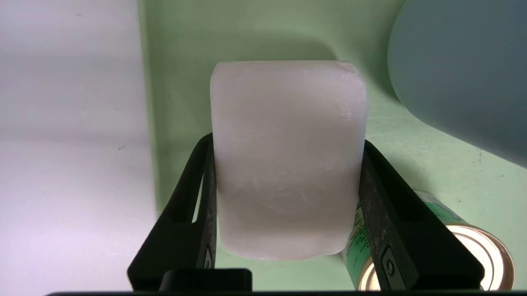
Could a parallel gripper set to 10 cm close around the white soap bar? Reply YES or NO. YES
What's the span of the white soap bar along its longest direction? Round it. 9 cm
